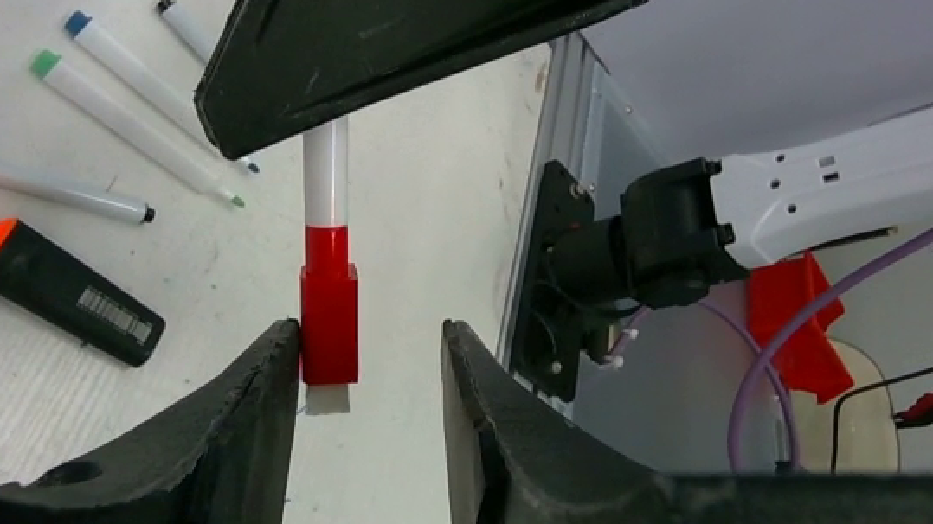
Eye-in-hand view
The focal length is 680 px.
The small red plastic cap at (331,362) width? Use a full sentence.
To grasp the small red plastic cap at (331,362), the gripper must open about 0.5 inches.
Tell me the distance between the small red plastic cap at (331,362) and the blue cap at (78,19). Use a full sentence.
The Euclidean distance from the small red plastic cap at (331,362) to the blue cap at (78,19) measures 9.5 inches.
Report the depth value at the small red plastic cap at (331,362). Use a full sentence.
The depth of the small red plastic cap at (331,362) is 5.6 inches.
